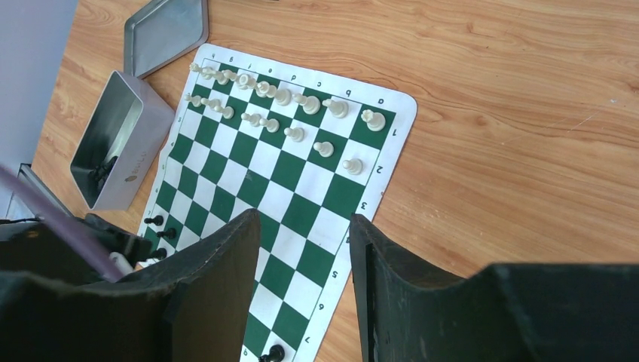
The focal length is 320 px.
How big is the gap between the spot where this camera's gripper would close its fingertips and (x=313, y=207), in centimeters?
18.9

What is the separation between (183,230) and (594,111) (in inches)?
17.70

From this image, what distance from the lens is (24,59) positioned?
0.67 metres

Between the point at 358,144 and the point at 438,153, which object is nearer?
the point at 438,153

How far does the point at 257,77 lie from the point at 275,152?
0.332ft

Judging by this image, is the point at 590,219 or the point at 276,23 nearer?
the point at 590,219

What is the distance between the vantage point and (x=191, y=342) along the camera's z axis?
7.1 centimetres

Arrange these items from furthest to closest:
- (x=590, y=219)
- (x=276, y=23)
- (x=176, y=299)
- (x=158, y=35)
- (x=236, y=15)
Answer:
(x=158, y=35), (x=236, y=15), (x=276, y=23), (x=590, y=219), (x=176, y=299)

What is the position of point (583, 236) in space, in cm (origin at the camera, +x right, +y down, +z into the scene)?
(18.8, 4.0, 22.5)

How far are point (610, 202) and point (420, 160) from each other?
13.3 cm

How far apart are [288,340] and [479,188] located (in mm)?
240

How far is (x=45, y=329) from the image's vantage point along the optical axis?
0.04 metres

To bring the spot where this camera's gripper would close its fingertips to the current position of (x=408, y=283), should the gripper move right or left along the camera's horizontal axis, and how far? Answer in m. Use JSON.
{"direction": "right", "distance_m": 0.024}

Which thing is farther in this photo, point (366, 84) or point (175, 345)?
point (366, 84)

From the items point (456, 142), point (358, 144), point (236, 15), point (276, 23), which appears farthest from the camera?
point (236, 15)

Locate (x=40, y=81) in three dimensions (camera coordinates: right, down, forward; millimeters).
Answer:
(-608, -214, 705)

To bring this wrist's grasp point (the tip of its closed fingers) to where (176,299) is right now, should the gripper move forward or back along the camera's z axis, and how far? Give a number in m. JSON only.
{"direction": "back", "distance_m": 0.086}

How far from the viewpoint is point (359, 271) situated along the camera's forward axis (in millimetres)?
112

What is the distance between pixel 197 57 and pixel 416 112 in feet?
1.08

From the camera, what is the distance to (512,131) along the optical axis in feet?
0.83

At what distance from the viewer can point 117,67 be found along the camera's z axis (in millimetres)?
576

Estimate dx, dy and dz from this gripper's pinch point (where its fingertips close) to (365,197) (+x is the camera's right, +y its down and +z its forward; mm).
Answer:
(53, 0, 160)

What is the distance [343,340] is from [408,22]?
31.0 cm

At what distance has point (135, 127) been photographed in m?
0.44

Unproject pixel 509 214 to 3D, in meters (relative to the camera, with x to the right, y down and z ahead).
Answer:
(0.150, 0.027, 0.250)

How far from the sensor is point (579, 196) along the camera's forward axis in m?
0.23

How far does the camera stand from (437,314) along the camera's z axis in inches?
1.90
